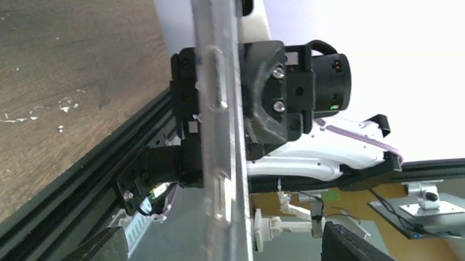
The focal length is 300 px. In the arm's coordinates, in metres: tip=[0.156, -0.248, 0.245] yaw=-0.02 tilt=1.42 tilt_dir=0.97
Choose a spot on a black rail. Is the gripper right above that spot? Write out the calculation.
Black rail: pixel (66, 199)
Going straight down, the gripper lands: left of the image
Offset right in the image ≈ 0.180 m
Offset up in the image ≈ 0.095 m
Image right, in the arm's axes = (cos(yaw), sin(yaw)) = (cos(-0.02), sin(-0.02)) = (1.000, -0.020)
Image up, in the arm's axes = (-sin(yaw), cos(yaw)) = (0.020, 1.000)
Move = offset right * image right + offset up * image up = 0.180 * (1.000, -0.020) + 0.095 * (0.020, 1.000) = (0.182, 0.091) m
New position = tip + move = (0.156, -0.248) + (0.182, 0.091) = (0.338, -0.157) m
Distance to move = sqrt(0.182^2 + 0.091^2) = 0.203 m
Lined up (within 0.02 m)? 0.203 >= 0.02, so no
